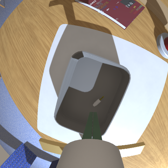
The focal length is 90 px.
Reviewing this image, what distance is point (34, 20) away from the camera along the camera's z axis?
23.2 cm

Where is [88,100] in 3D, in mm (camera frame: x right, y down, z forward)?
(13, 46, 237)

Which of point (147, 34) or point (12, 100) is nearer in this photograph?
point (147, 34)

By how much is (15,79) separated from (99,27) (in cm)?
34.4

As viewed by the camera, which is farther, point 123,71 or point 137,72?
point 137,72

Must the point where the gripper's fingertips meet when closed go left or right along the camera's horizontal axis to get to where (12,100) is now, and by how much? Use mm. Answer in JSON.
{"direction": "left", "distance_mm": 1356}

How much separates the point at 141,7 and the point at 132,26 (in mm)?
91

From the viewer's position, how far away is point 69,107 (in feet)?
0.810

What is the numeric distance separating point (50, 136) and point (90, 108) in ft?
0.656

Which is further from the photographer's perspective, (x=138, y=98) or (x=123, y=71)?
(x=138, y=98)

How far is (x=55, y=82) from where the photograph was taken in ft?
0.809

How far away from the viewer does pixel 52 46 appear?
0.235 metres

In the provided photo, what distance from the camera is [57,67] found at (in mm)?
240

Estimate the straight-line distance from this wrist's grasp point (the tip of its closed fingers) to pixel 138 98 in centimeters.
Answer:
15.1

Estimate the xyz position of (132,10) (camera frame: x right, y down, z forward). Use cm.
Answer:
(13.9, -22.7, 17.2)

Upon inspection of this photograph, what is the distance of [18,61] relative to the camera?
25.9 cm

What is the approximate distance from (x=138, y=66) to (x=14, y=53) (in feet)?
1.429

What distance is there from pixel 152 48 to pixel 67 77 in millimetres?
259

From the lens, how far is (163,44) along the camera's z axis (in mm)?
168

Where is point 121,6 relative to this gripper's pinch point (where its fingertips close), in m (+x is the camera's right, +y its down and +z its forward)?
(0.087, -0.296, 0.005)

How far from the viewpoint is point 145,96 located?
0.708 feet

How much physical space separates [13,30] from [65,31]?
0.276m

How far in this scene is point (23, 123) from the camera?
1.259 meters

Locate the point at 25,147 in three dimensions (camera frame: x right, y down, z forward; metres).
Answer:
(-1.408, 1.426, 1.331)
